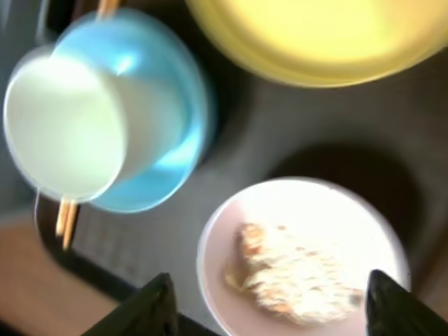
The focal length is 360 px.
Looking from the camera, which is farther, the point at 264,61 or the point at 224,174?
the point at 224,174

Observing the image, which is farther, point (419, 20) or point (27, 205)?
point (27, 205)

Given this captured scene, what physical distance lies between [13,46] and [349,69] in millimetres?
218

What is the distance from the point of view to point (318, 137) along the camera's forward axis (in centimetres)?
23.2

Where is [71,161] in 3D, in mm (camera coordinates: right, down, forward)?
(-88, -4, 218)

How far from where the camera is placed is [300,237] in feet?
0.786

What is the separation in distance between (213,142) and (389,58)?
0.422 ft

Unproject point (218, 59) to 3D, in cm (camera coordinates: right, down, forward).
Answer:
(-0.3, -7.5, 24.8)

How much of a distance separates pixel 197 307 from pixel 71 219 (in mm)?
131

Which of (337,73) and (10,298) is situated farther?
(10,298)

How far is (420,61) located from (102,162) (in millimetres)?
194

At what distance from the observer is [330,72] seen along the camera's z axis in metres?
0.210

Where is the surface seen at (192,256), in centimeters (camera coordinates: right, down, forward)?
(-2.4, 7.0, 28.5)

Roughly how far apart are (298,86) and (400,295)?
161 millimetres

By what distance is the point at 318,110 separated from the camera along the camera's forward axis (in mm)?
229

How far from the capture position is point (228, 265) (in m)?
0.257

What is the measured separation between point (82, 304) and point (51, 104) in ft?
0.673

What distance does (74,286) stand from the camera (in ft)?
1.106

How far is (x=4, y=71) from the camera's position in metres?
0.252

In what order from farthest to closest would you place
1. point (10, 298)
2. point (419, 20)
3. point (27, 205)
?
point (10, 298) → point (27, 205) → point (419, 20)

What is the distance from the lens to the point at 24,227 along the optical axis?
0.346 meters

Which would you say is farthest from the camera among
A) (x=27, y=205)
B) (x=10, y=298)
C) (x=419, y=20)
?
(x=10, y=298)

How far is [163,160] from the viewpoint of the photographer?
0.257m
